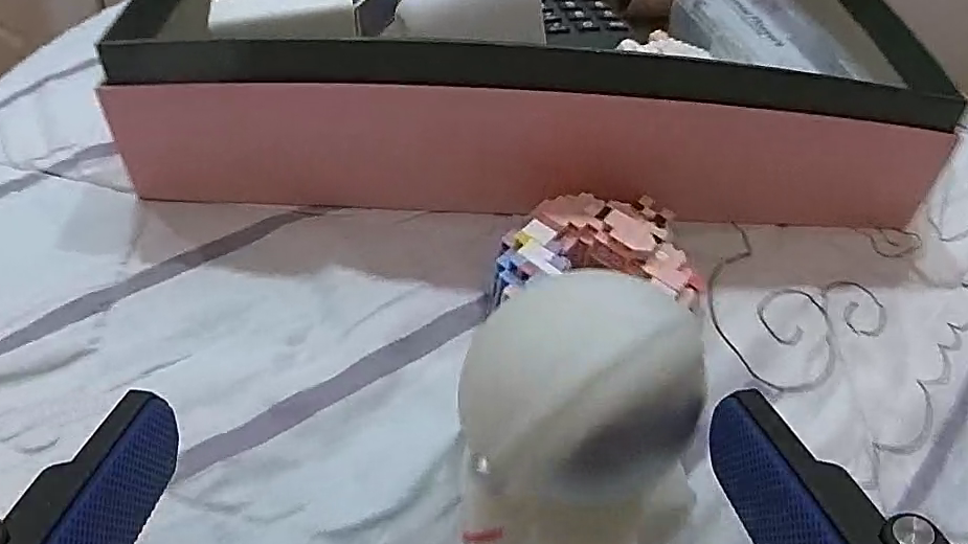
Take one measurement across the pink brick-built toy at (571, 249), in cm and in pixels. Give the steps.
True size ≈ 5.0 cm
Edge pixels: (500, 248), (683, 251)
Size in the image = √((683 - 500)² + (251 - 248)²) = 183 px
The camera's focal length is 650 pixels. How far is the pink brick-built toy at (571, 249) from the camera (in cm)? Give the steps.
Depth = focal length × true size / size in the image = 650 × 5.0 / 183 = 17.8 cm
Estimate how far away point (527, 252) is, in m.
0.164
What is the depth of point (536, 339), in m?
0.103
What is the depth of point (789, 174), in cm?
18.1
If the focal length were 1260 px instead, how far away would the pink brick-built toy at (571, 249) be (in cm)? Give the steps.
Depth = focal length × true size / size in the image = 1260 × 5.0 / 183 = 34.4 cm
